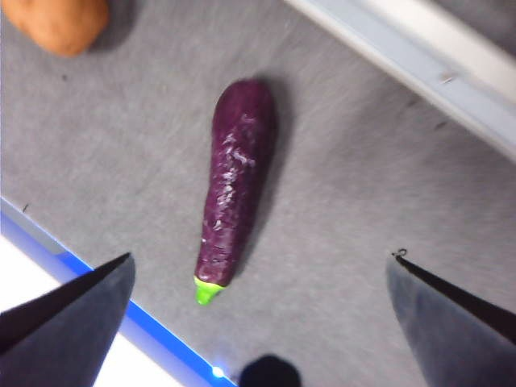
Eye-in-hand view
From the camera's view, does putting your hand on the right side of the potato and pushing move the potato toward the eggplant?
no

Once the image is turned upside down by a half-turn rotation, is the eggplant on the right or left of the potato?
left

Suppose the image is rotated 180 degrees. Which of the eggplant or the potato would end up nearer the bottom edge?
the potato

